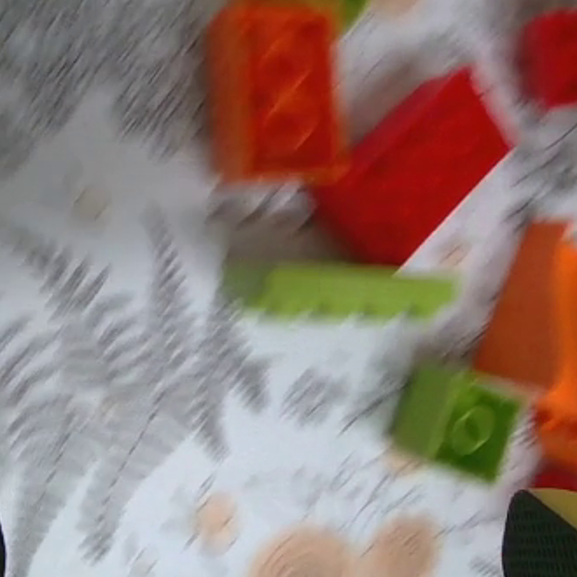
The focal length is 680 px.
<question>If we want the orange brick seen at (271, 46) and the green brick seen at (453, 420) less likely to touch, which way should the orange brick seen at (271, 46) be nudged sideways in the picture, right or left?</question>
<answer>left</answer>
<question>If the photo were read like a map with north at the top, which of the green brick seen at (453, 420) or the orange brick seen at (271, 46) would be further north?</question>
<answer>the orange brick</answer>
